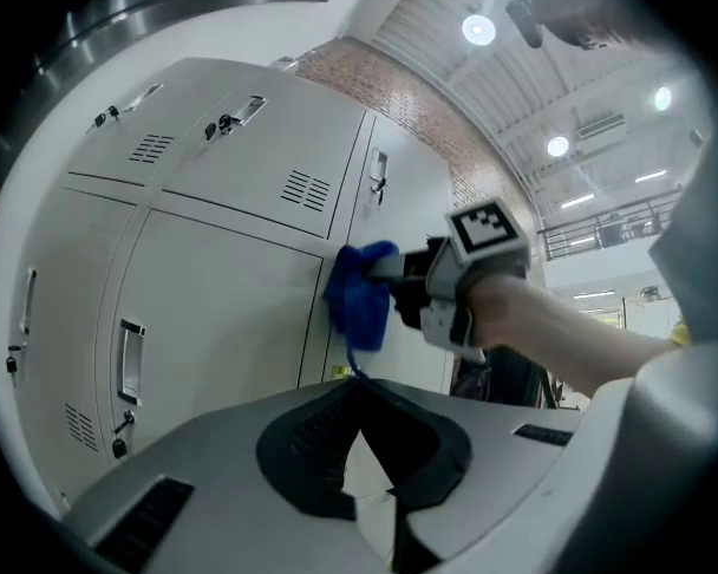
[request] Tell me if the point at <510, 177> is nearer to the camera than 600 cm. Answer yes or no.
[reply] yes
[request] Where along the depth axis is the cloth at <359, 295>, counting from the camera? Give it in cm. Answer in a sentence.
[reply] The z-distance from the camera to the cloth at <359, 295> is 21.5 cm.
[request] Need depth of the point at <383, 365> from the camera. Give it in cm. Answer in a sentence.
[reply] The point at <383, 365> has a depth from the camera of 26.7 cm.
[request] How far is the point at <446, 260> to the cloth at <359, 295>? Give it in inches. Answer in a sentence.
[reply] The straight-line distance between the point at <446, 260> and the cloth at <359, 295> is 4.2 in.
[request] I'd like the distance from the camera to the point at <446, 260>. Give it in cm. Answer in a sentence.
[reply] The point at <446, 260> is at a depth of 15.5 cm.
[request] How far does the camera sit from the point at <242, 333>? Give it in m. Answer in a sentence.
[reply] Seen from the camera, the point at <242, 333> lies at a depth of 0.187 m.
